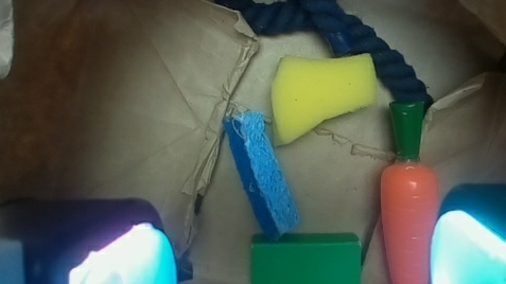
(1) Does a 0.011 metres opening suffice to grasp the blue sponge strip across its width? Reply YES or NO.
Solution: NO
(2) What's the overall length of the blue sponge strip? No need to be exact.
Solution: Somewhere around 0.07 metres.
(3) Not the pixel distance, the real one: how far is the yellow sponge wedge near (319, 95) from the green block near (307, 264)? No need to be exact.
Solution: Close to 0.09 metres.
